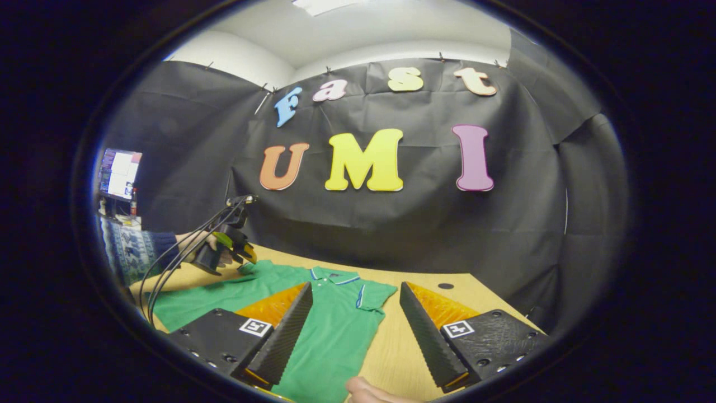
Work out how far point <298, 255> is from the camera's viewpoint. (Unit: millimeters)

approx. 834 millimeters

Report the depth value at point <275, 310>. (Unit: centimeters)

approx. 9.0 centimeters

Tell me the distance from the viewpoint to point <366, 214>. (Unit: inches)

approx. 28.2 inches

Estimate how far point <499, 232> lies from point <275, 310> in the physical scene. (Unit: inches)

approx. 29.2 inches

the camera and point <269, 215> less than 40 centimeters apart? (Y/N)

N

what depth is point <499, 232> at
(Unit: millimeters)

approx. 527 millimeters

